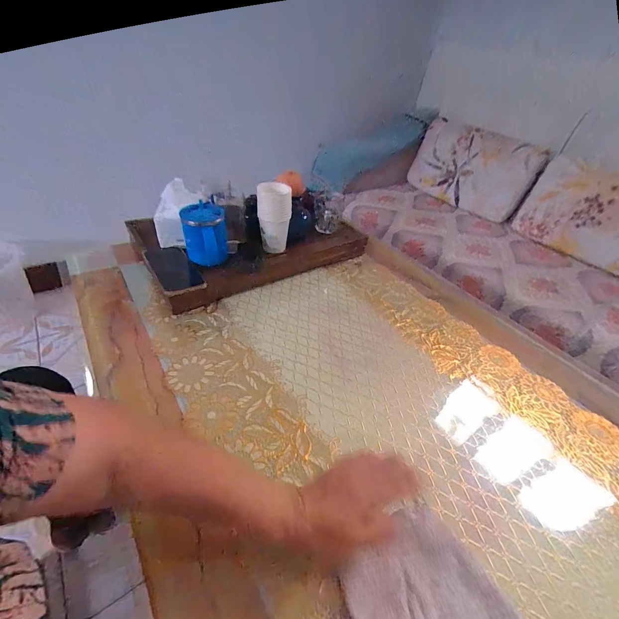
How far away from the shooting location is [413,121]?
1342 mm

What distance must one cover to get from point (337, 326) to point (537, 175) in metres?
1.23

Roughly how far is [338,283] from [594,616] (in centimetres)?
61.7

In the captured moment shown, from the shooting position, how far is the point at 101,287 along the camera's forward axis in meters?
0.66

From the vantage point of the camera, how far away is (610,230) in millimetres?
1095

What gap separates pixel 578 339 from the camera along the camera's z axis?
0.86m

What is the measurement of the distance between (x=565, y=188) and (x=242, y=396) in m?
1.43

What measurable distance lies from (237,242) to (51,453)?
564 mm

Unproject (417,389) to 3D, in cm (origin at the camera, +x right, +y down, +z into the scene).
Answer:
(18.7, 14.0, 53.5)

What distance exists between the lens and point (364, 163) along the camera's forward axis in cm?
138.4

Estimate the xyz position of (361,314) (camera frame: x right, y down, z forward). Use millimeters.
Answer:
(111, 10, 665)

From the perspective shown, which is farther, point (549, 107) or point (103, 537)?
point (549, 107)

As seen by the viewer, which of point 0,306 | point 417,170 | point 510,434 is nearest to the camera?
point 510,434

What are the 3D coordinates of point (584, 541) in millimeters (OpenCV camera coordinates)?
(339, 285, 379)

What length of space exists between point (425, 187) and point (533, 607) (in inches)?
60.12

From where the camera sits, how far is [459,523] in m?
0.39

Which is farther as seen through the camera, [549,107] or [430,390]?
[549,107]

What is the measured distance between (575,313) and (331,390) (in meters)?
0.88

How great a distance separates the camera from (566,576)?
1.154ft

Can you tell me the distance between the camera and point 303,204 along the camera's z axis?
2.345 ft

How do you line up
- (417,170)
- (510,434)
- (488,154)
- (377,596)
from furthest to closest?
(417,170) > (488,154) > (510,434) > (377,596)

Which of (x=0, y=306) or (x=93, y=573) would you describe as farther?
(x=0, y=306)

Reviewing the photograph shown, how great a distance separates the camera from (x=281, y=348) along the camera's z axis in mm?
576
